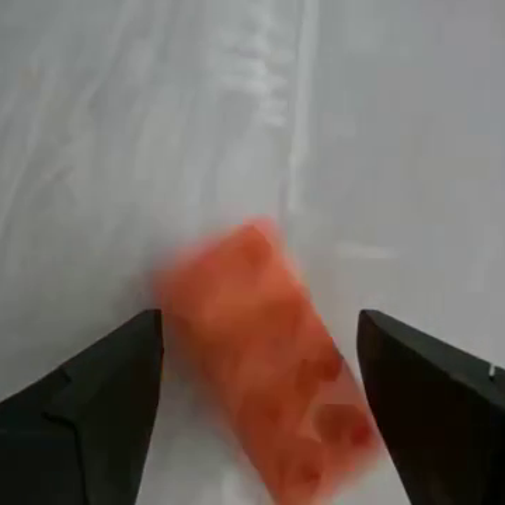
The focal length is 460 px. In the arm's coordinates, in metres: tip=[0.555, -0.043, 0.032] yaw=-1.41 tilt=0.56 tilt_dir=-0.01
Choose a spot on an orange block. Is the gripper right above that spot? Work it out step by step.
Orange block: pixel (240, 314)
Where the gripper would land: (261, 332)
Offset right in the picture ≈ -0.005 m
Offset up in the picture ≈ 0.004 m
Picture right, in the arm's axes = (cos(yaw), sin(yaw)) = (cos(-1.41), sin(-1.41)) = (0.160, -0.987)
Picture up, in the arm's axes = (-sin(yaw), cos(yaw)) = (0.987, 0.160)
Move = offset right × picture right + offset up × picture up = -0.005 × (0.160, -0.987) + 0.004 × (0.987, 0.160) = (0.003, 0.006) m
Target = tip + move = (0.555, -0.043) + (0.003, 0.006) = (0.558, -0.037) m
Length of the move = √(0.003² + 0.006²) = 0.007 m
Lined up (within 0.02 m)? 0.007 < 0.02, so yes
